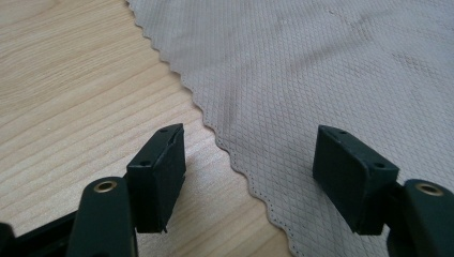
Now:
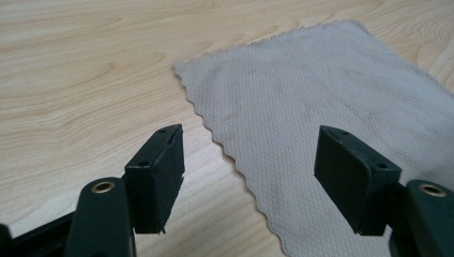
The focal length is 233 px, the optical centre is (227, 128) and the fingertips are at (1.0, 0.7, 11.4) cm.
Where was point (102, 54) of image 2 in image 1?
out of view
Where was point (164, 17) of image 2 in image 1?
out of view
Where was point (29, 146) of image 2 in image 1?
out of view
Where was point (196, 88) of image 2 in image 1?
[147, 13]
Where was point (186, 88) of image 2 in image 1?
[136, 14]
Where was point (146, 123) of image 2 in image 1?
[86, 51]
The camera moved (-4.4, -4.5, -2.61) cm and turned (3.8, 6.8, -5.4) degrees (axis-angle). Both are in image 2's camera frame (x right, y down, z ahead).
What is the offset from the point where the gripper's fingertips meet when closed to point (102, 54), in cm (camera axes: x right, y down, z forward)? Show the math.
Same point in image 1: out of view, so can't triangulate
Depth ≈ 19.5 cm
Right of the camera = (x - centre x) × depth / focal length = (102 - 227) × 19.5 / 233 = -10.5 cm
Down from the camera = (y - centre y) × depth / focal length = (54 - 128) × 19.5 / 233 = -6.2 cm
Offset = (right, down, depth) - fingertips = (-10.5, -6.2, 19.5) - (1.0, 0.7, 11.4) = (-11.5, -6.9, 8.1) cm
Between the fingers? no
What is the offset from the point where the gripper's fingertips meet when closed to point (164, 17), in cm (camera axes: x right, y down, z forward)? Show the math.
Same point in image 1: out of view, so can't triangulate
Depth ≈ 23.8 cm
Right of the camera = (x - centre x) × depth / focal length = (164 - 227) × 23.8 / 233 = -6.4 cm
Down from the camera = (y - centre y) × depth / focal length = (17 - 128) × 23.8 / 233 = -11.3 cm
Offset = (right, down, depth) - fingertips = (-6.4, -11.3, 23.8) - (1.0, 0.7, 11.4) = (-7.4, -12.0, 12.4) cm
Between the fingers? no
